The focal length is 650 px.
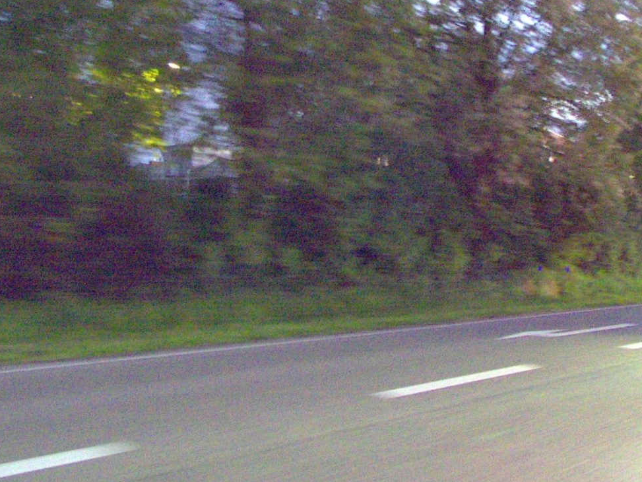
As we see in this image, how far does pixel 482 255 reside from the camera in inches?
860

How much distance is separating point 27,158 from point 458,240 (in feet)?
45.0

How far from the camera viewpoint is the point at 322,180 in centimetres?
1544

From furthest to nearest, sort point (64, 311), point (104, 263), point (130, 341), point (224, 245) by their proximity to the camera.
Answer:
point (224, 245)
point (104, 263)
point (64, 311)
point (130, 341)

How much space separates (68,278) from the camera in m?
12.0

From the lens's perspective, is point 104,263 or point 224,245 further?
point 224,245

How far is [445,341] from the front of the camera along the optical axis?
35.1 ft

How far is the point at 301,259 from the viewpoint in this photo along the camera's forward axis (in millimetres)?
17335

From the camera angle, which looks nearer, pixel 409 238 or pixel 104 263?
pixel 104 263

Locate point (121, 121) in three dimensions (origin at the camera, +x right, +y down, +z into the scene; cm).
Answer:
(-442, -254, 1433)

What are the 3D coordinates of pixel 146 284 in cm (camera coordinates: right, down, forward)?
(-348, 84, 1294)

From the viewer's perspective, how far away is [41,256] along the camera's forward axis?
38.6ft

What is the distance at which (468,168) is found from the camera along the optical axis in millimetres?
24803

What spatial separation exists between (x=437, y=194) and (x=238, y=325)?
11.9m

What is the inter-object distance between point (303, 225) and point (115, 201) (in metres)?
5.63

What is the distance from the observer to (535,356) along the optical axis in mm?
9302

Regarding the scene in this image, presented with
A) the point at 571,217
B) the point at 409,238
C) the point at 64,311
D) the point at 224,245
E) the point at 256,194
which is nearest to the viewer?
the point at 64,311

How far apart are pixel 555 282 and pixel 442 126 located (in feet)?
20.3

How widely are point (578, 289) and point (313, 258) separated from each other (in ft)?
32.5

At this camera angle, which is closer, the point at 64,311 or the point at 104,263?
the point at 64,311

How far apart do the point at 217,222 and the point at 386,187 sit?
235 inches

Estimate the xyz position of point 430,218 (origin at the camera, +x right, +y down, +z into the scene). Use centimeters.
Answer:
(351, -68, 2127)

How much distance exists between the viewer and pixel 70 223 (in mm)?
11677
